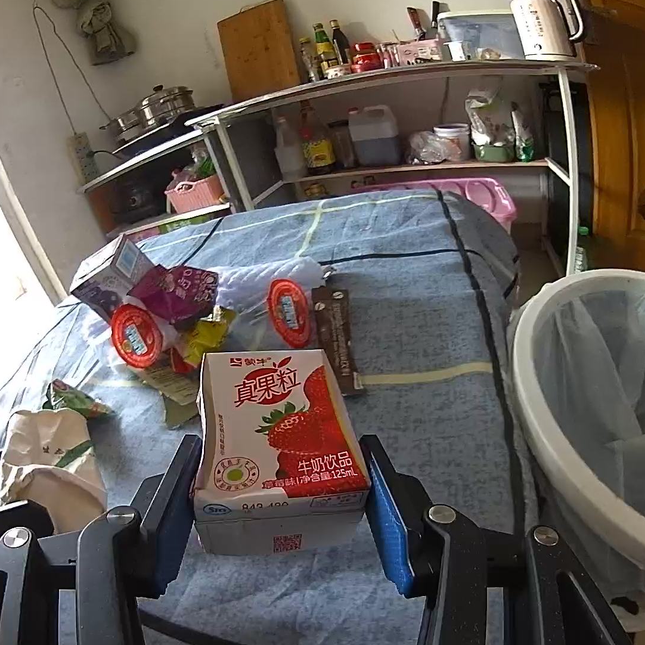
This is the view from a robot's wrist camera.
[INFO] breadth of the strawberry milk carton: 5 cm
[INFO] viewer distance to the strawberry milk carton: 10 cm
